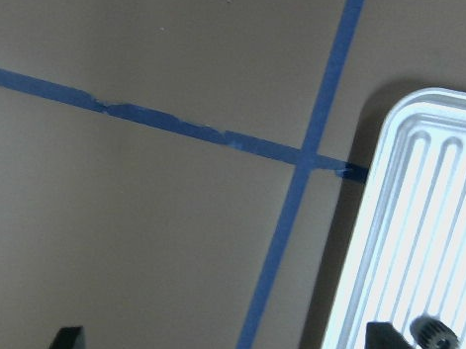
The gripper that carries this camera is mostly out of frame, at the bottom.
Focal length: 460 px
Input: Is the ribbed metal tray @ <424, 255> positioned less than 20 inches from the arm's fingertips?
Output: yep
